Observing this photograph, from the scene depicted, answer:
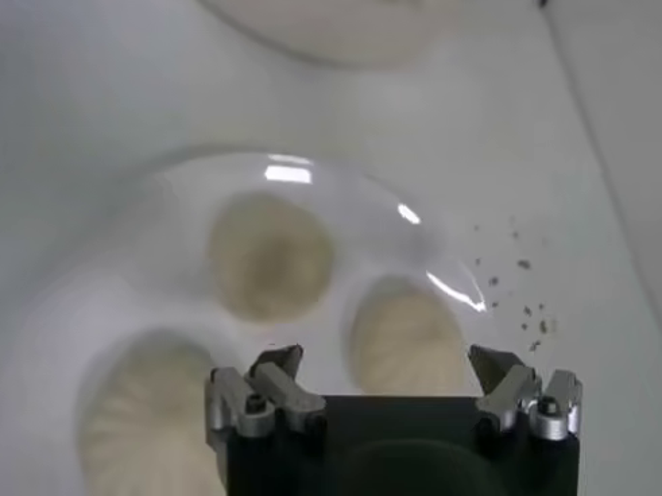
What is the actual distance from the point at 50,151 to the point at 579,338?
1.289 ft

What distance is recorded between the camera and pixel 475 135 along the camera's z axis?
35.7 cm

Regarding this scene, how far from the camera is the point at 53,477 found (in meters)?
0.234

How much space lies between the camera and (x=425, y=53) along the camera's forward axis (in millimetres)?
361

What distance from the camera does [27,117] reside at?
27.2cm

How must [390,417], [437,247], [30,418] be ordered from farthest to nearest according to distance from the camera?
[437,247] → [30,418] → [390,417]

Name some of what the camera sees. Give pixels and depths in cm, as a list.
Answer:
- baozi (402,334): 30.1 cm

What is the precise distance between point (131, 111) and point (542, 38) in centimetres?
36.7

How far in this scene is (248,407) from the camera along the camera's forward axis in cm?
14.8

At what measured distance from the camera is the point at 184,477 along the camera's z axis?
248mm

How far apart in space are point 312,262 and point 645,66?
1.199ft

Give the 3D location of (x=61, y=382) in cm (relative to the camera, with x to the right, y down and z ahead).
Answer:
(-14.2, 7.1, 24.3)

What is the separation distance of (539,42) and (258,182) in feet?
1.018

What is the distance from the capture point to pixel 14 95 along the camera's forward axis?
0.895 feet

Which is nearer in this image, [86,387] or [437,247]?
[86,387]

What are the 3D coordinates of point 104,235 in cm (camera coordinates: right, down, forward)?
(-12.8, -0.7, 26.1)

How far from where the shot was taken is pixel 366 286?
302 mm

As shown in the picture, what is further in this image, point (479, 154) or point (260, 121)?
point (479, 154)
